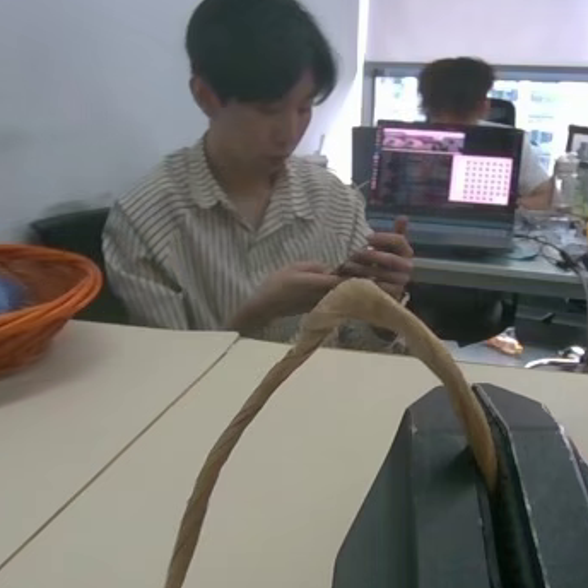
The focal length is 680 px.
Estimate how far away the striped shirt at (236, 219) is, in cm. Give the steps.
Physical size ≈ 36.4 cm
Edge pixels: (114, 288), (326, 170)
Apparent size = √((326 − 114)² + (288 − 170)²) = 243 px
Depth = focal length × physical size ÷ apparent size = 680 × 36.4 ÷ 243 = 101.9 cm
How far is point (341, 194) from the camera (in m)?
1.059
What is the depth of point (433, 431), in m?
0.076
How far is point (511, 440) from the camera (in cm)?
7.5
